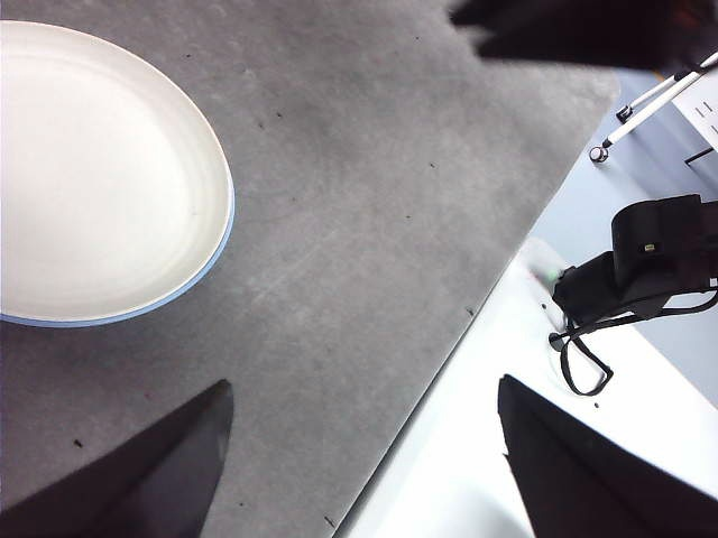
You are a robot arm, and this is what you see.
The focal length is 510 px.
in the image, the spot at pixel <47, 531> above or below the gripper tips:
below
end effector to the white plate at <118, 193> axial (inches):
8.6
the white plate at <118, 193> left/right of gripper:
left
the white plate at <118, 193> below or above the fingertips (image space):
above
